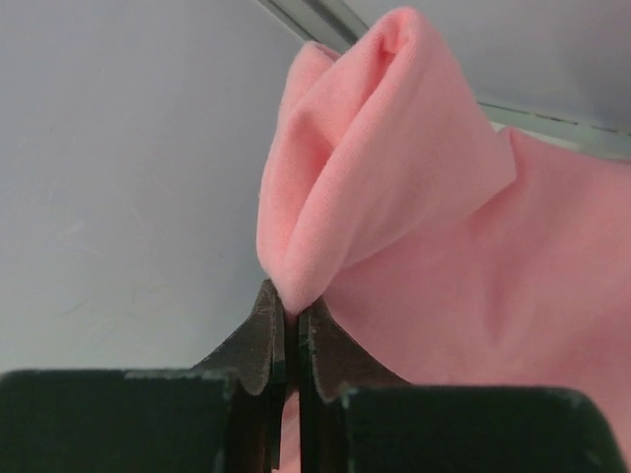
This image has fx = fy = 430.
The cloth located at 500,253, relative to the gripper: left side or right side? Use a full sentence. From the hand's current position, the cloth located at 500,253 is to the right.
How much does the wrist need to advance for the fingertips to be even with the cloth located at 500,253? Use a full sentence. Depth-wise, along the approach, the cloth located at 500,253 lies in front of the fingers by 0.041 metres.
